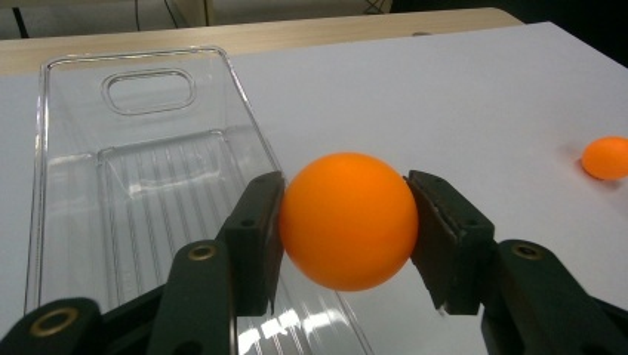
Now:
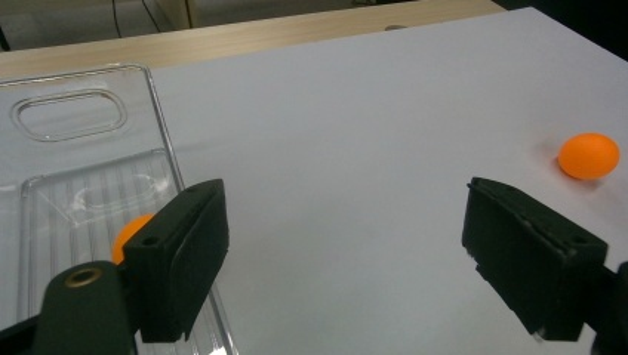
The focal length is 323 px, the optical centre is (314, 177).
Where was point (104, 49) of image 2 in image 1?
[153, 39]
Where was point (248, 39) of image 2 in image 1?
[285, 37]
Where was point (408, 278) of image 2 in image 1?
hidden
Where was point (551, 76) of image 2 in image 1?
[570, 86]
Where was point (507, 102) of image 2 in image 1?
[530, 107]
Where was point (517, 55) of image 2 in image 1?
[538, 65]
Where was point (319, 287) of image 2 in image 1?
hidden
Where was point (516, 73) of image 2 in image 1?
[537, 81]
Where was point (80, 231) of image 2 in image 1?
[152, 199]
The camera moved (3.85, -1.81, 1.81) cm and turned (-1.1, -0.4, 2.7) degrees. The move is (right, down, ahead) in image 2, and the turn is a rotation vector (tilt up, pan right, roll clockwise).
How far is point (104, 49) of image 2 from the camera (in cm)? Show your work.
Same point in image 1: (153, 39)
Lens distortion: small
Corrected for the turn = (153, 39) rotated by (1.1, 0.4, -2.7) degrees = (148, 40)
Disparity in x = 148 - 104 = 44 px
Pixels from centre = 148 - 314 = -166 px
Depth = (focal length * move right - pixels from centre * move ahead) / disparity = (323 * 3.85 - (-166) * 1.81) / 44 = (1243.55 - (-300.46)) / 44 = 1544.01 / 44 = 35.1 cm
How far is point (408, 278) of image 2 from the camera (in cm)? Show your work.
Same point in image 1: hidden, so can't triangulate
Depth by eye ~ 20.7 cm
